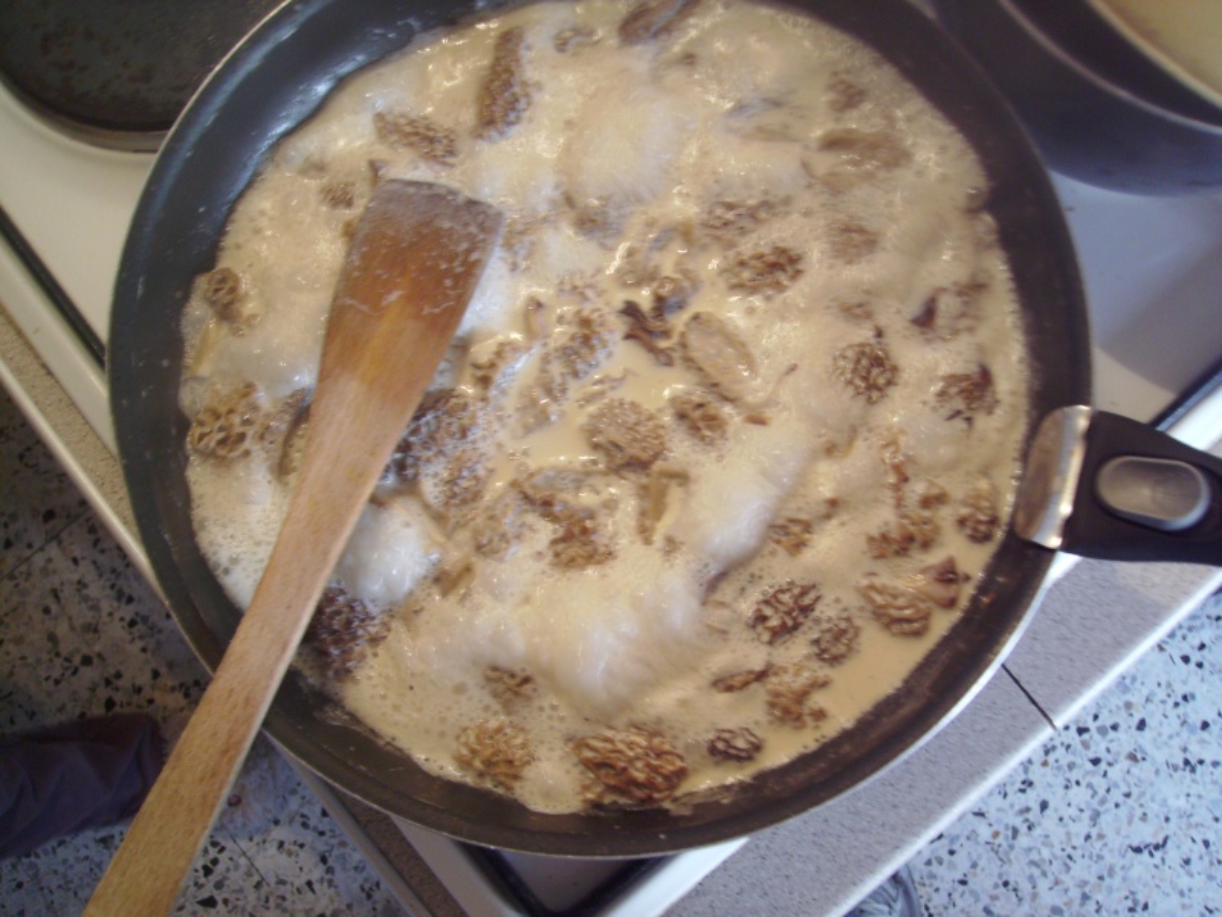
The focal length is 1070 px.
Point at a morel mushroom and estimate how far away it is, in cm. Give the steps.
Location: (631, 764)
Endpoints: (573, 751), (686, 775)
Size in pixels = sqrt((686 - 573)**2 + (775 - 751)**2) = 116 px
Real size ~ 3.5 cm
Distance = focal length * real size / size in pixels = 1070 * 3.5 / 116 = 32.3 cm
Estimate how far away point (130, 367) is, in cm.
34.7
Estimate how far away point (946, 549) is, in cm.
33.4
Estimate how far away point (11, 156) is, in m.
0.395
